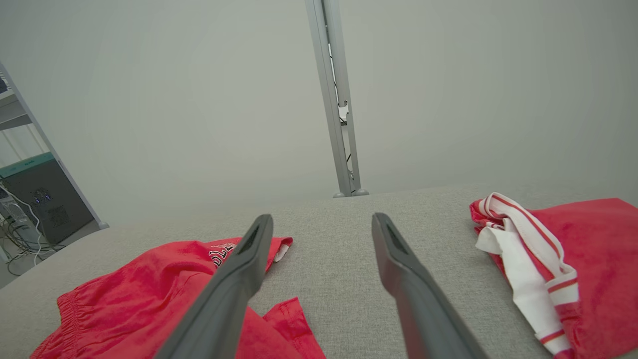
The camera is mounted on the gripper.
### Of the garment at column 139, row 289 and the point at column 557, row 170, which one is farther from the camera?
The point at column 557, row 170.

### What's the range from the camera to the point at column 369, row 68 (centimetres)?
62.8 centimetres.

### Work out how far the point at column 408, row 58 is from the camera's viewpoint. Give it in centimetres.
60.1 centimetres.

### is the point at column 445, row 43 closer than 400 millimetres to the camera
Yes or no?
No.

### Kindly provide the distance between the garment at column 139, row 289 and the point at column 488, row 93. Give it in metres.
0.788 metres.

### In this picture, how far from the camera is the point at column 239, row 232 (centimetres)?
40.9 centimetres.

